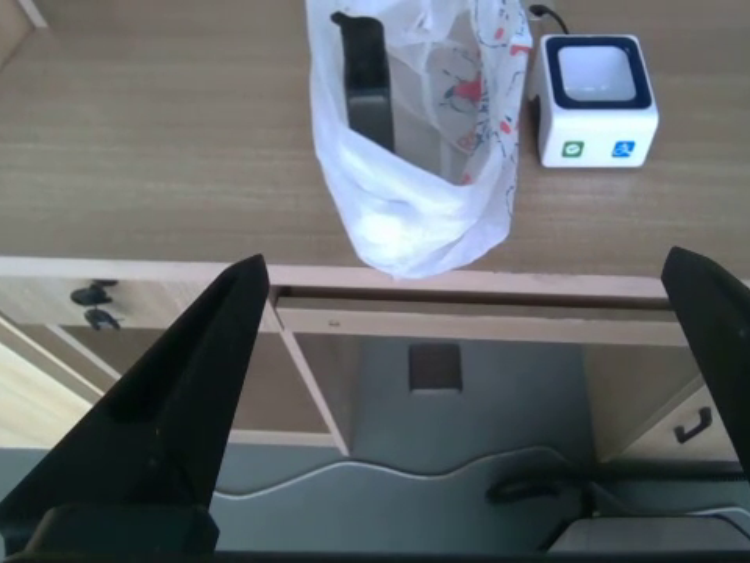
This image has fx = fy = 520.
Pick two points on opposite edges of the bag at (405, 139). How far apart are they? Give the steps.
Actual size: about 13.9 cm
Edge pixels: (314, 139), (517, 139)
Size in pixels = 517 - 314 = 203 px
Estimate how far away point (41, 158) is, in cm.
48.5
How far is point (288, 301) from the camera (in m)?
0.514
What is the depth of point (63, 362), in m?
0.678
